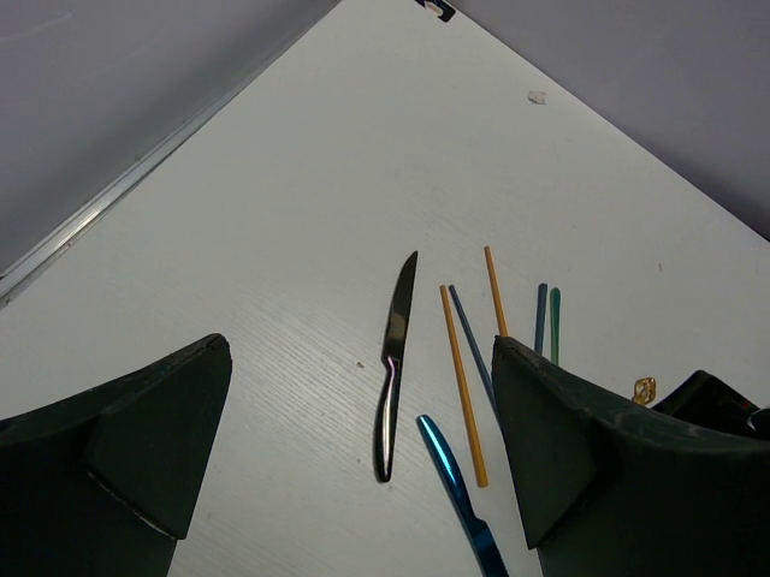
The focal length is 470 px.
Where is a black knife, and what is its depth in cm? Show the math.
Pixel: (394, 362)
Edge pixels: (378, 481), (404, 262)
Apparent size = sqrt((404 - 378)^2 + (481 - 262)^2) = 221 px
Actual size ≈ 20.1 cm
Depth = focal length * actual size / apparent size = 470 * 20.1 / 221 = 42.7 cm
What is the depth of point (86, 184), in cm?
41.6
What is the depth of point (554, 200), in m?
0.558
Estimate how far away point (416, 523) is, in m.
0.384
